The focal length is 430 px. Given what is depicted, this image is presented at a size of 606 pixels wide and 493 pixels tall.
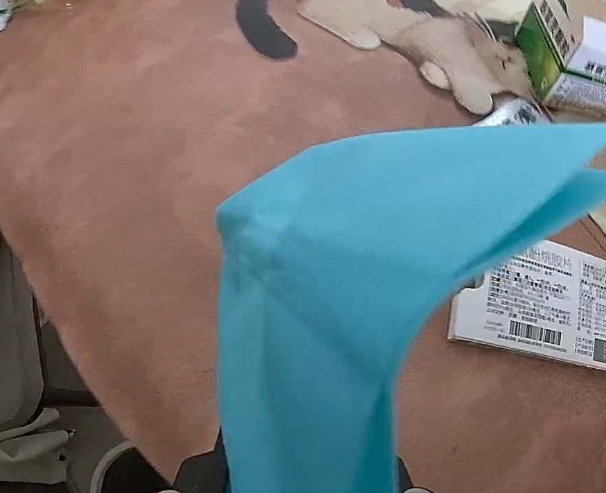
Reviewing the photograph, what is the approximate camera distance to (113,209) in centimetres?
24.6

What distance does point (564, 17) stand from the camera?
0.234 m

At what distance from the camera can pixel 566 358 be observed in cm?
21.6

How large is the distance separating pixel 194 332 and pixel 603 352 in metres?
0.254

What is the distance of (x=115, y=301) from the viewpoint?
227mm

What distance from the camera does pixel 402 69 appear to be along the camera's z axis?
0.285 metres

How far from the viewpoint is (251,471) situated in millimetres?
76

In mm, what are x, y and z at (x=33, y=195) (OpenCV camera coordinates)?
(-186, -42, 252)

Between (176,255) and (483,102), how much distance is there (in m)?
0.235

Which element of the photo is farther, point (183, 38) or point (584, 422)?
point (183, 38)

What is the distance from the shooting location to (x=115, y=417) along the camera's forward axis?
0.206 meters

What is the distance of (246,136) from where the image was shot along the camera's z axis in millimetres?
262

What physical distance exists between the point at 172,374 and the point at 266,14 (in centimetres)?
27.4

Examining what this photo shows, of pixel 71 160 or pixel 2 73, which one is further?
pixel 2 73

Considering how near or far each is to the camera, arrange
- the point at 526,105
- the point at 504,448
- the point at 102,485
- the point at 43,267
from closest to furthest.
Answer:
the point at 504,448 → the point at 43,267 → the point at 526,105 → the point at 102,485

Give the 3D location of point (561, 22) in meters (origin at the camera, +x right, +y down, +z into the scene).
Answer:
(0.188, -0.172, 0.238)

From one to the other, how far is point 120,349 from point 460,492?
0.208m
